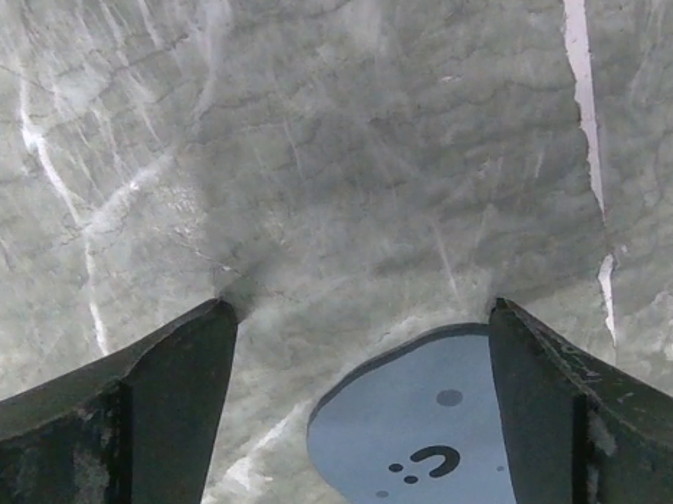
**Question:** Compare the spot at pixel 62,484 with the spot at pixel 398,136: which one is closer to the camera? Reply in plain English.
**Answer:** The spot at pixel 62,484 is nearer.

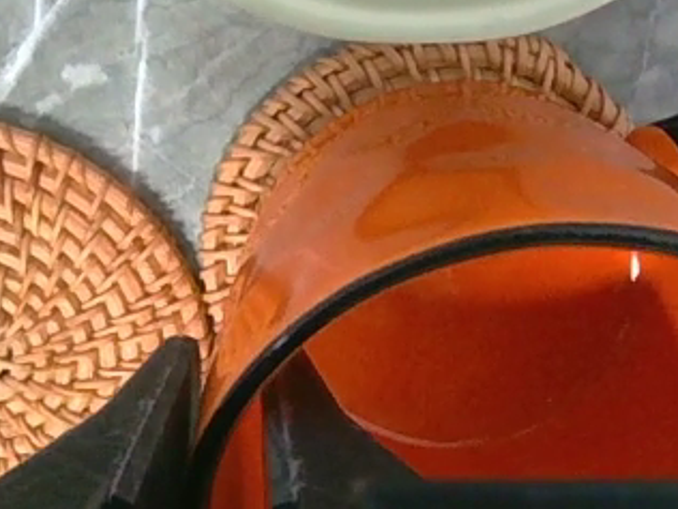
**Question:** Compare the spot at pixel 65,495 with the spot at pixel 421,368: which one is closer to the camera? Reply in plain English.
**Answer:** The spot at pixel 65,495 is nearer.

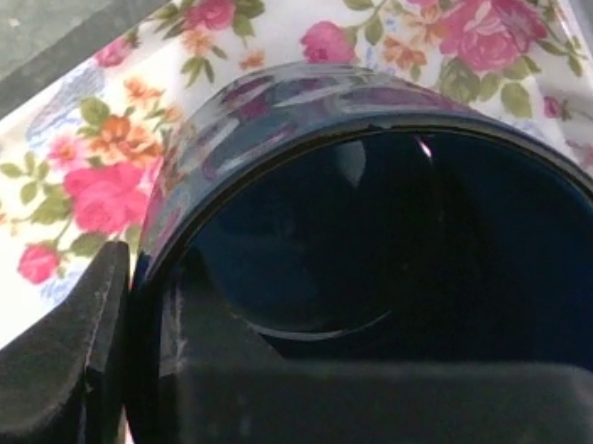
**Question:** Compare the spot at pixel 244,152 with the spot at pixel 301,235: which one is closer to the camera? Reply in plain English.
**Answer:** The spot at pixel 244,152 is nearer.

